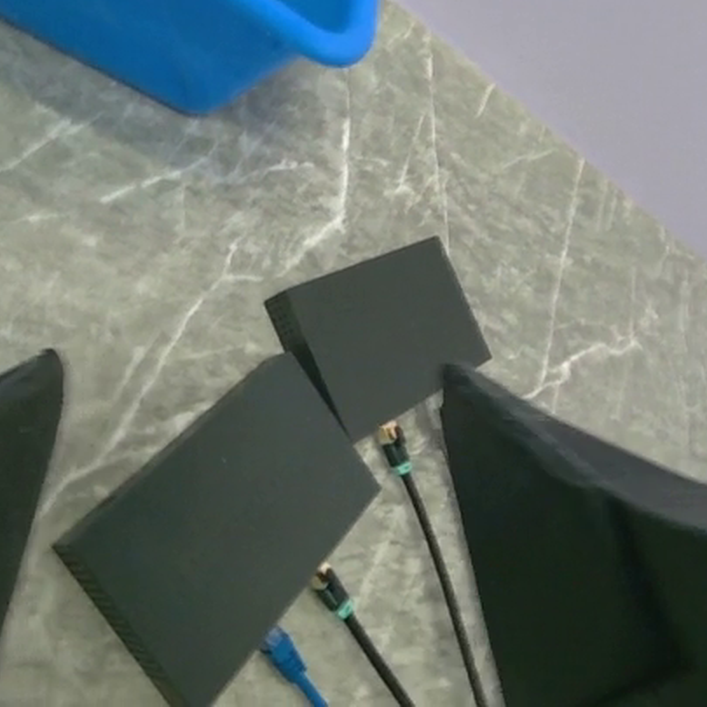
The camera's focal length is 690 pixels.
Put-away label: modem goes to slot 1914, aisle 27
Robot, how far are your fingertips from the blue plug near (x=288, y=664), in centimeters?
Answer: 26.0
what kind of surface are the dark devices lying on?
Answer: grey marble-look surface with white veins
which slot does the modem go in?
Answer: slot 1914
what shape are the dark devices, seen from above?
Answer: rectangular
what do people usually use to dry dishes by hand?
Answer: a dish towel
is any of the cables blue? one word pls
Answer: yes
